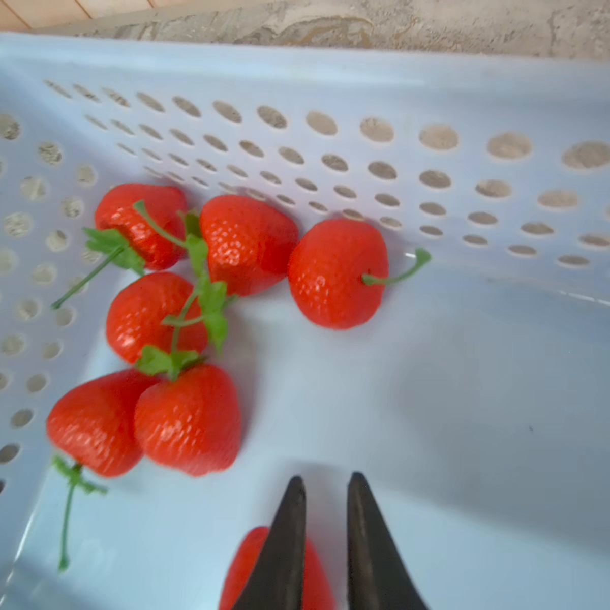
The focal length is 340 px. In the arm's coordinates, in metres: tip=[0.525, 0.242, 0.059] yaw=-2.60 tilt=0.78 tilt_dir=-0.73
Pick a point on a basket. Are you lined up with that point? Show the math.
Basket: at (575, 401)
Where the gripper would land if it went straight down: (360, 470)
Error right in the picture ≈ 0.075 m
Error up in the picture ≈ 0.025 m
Picture right, in the arm's axes = (cos(yaw), sin(yaw)) = (cos(-2.60), sin(-2.60)) = (-0.857, -0.516)
Picture up, in the arm's axes = (-sin(yaw), cos(yaw)) = (0.516, -0.857)
Move = error right · picture right + error up · picture up = 0.075 · (-0.857, -0.516) + 0.025 · (0.516, -0.857) = (-0.051, -0.060) m
Target = tip + move = (0.525, 0.242) + (-0.051, -0.060) = (0.474, 0.182) m
Distance to move = √((-0.051)² + (-0.060)²) = 0.079 m
Lined up (within 0.02 m)? 0.079 ≥ 0.02, so no
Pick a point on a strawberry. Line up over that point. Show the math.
Strawberry: at (249, 234)
Where the gripper would land if it went straight down: (360, 470)
Error right in the picture ≈ -0.034 m
Error up in the picture ≈ 0.081 m
Picture right, in the arm's axes = (cos(yaw), sin(yaw)) = (cos(-2.60), sin(-2.60)) = (-0.857, -0.516)
Picture up, in the arm's axes = (-sin(yaw), cos(yaw)) = (0.516, -0.857)
Move = error right · picture right + error up · picture up = -0.034 · (-0.857, -0.516) + 0.081 · (0.516, -0.857) = (0.071, -0.052) m
Target = tip + move = (0.525, 0.242) + (0.071, -0.052) = (0.596, 0.190) m
Distance to move = √(0.071² + (-0.052)²) = 0.088 m
Lined up to begin with (within 0.02 m)? 0.088 ≥ 0.02, so no
